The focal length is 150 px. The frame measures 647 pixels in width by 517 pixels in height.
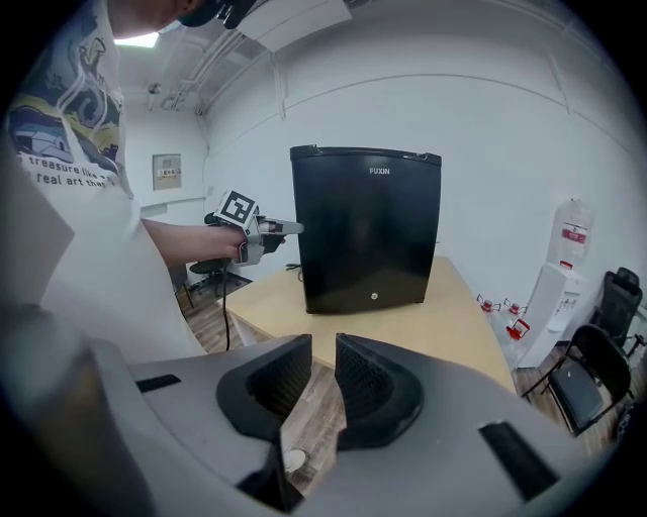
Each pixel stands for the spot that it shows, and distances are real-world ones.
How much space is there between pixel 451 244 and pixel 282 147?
166.8 cm

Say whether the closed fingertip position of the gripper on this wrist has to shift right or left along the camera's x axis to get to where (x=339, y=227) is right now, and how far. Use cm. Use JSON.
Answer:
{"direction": "right", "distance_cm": 4.1}

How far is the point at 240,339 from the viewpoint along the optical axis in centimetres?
121.8

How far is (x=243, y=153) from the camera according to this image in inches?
58.54

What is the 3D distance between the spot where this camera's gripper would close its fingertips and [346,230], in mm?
309

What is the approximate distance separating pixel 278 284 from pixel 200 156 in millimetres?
2715

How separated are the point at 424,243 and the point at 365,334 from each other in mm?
312

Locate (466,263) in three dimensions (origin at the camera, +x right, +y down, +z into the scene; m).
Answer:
(1.002, 0.012, 0.864)

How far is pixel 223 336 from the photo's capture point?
1231mm

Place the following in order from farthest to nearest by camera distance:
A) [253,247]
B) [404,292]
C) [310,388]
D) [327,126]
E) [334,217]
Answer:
[327,126] > [310,388] > [404,292] > [334,217] > [253,247]

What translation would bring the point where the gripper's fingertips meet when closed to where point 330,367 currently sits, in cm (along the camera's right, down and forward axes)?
(1.8, 20.1, 21.9)

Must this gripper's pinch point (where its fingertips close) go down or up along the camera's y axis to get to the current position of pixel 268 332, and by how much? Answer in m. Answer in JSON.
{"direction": "down", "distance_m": 0.158}

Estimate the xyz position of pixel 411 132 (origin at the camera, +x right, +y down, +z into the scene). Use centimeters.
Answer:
(59.7, -89.0, 79.0)

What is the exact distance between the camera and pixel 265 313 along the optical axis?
19.57 inches

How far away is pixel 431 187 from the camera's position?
351mm

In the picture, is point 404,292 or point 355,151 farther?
point 404,292

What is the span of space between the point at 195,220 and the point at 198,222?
0.059m

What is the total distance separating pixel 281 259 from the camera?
169.5cm

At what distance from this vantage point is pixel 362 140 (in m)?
0.962

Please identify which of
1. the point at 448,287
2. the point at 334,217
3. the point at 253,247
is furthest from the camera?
the point at 448,287

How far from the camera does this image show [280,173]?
1356 millimetres

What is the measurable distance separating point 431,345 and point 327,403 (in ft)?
2.710

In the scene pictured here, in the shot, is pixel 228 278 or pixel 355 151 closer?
pixel 355 151

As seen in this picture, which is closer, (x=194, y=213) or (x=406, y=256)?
(x=406, y=256)

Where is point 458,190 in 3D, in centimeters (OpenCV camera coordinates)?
(87.8, -47.0, 77.1)

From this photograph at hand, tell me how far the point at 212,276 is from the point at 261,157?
200.9 centimetres

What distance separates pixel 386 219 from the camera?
14.71 inches
